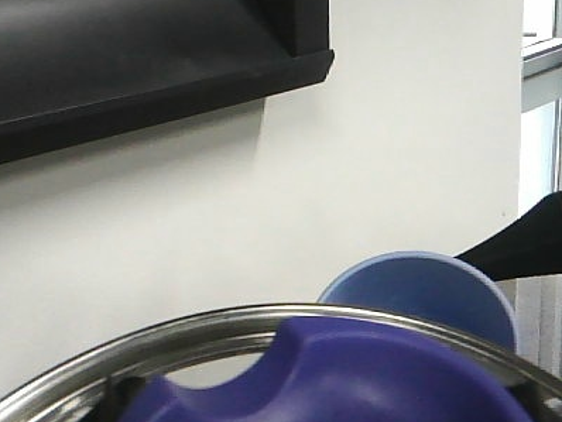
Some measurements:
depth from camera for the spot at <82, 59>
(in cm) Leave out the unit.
39.7
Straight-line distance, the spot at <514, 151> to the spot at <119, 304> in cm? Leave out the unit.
53.0
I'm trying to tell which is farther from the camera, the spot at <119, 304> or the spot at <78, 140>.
spot at <119, 304>
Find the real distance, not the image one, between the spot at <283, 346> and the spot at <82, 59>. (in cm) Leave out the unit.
31.6
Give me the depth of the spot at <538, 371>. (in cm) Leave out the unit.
18.0
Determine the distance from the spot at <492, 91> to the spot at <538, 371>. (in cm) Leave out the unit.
62.9
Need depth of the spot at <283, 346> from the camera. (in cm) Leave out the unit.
11.9
